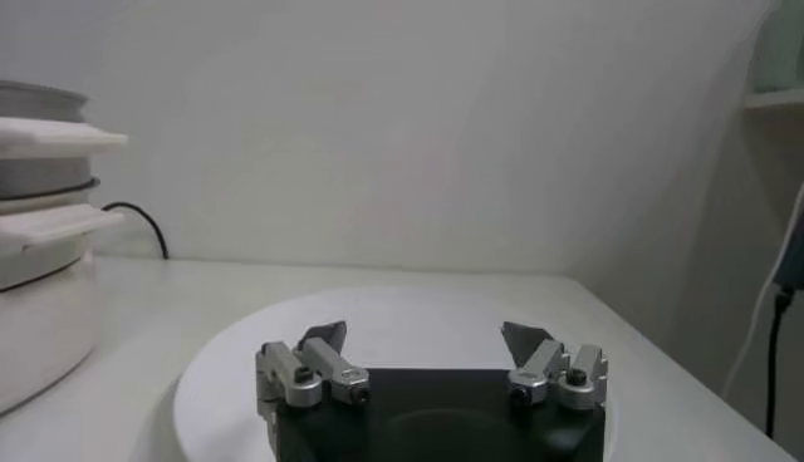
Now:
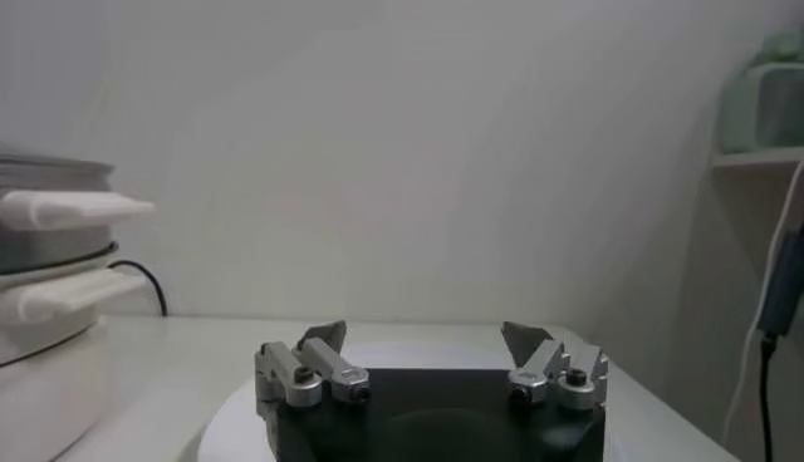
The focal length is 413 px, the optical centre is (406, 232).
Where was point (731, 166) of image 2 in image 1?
[764, 106]
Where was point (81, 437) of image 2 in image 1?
[73, 370]
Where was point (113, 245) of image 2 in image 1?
[94, 181]
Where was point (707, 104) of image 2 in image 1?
[745, 36]
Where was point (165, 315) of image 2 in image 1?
[164, 258]
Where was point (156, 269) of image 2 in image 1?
[154, 212]
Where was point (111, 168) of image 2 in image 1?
[84, 99]
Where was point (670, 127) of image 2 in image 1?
[698, 63]
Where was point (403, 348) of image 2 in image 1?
[400, 293]
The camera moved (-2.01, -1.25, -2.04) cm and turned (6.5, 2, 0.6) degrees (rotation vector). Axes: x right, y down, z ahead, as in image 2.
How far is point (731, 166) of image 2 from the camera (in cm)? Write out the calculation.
Match in image 1: (764, 106)
Lens distortion: small
With the camera's turn undone = (764, 106) rotated by (-6.5, -2, -0.6) degrees = (729, 155)
Parallax in y = 155 - 166 = -11 px
Pixels from centre = 155 - 232 = -77 px
Depth = (focal length * move down - pixels from centre * move ahead) / parallax = (413 * (-1.25) - (-77) * (-2.04)) / (-11) = (-516.25 - 157.08) / (-11) = -673.33 / (-11) = 61.2 cm
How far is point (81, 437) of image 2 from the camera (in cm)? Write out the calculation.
Match in image 1: (73, 370)
Lens distortion: small
With the camera's turn undone = (73, 370) rotated by (-6.5, -2, -0.6) degrees = (33, 434)
Parallax in x = 33 - 81 = -48 px
Pixels from centre = 33 - 406 = -373 px
Depth = (focal length * move right - pixels from centre * move ahead) / parallax = (413 * (-2.01) - (-373) * (-2.04)) / (-48) = (-830.13 - 760.92) / (-48) = -1591.05 / (-48) = 33.1 cm
